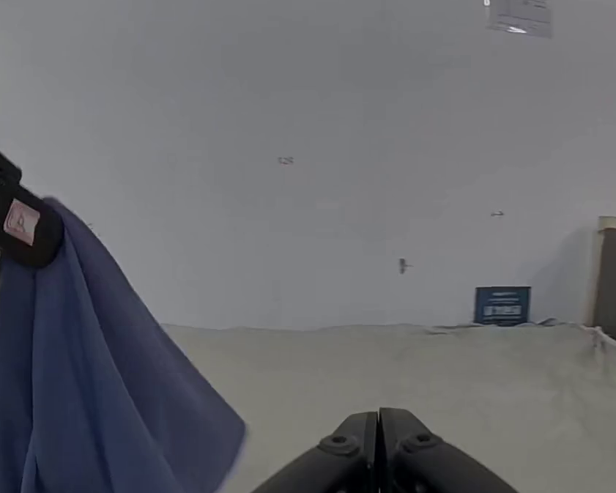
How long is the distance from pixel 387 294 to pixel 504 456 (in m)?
0.682

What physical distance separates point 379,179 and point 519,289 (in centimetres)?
54.2

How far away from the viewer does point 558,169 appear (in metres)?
1.071

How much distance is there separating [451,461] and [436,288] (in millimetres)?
1138

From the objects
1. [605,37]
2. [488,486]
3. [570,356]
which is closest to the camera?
[488,486]

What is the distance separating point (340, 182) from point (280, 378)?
0.562 meters

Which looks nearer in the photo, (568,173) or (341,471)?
(341,471)

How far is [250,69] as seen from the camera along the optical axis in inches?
44.23

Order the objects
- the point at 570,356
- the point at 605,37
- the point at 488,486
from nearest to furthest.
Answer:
1. the point at 488,486
2. the point at 570,356
3. the point at 605,37

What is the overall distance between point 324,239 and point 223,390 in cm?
53.9

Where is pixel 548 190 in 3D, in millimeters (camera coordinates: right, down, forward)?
(707, -168, 1084)

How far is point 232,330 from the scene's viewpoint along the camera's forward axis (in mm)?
1138

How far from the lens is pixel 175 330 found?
44.69 inches

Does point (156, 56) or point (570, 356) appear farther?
point (156, 56)

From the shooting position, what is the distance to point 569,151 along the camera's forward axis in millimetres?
1060

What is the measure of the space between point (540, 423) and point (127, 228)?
3.889 feet

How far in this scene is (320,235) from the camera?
1.167 meters

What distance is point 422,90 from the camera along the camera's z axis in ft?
3.556

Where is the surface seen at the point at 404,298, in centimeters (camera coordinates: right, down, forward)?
(27.6, 15.1, 116.9)

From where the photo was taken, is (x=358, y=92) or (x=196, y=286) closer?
(x=358, y=92)

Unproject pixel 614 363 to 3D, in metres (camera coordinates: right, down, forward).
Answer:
(0.659, 0.269, 0.717)

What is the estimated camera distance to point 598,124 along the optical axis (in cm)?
103.5

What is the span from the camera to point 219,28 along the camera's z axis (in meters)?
1.115
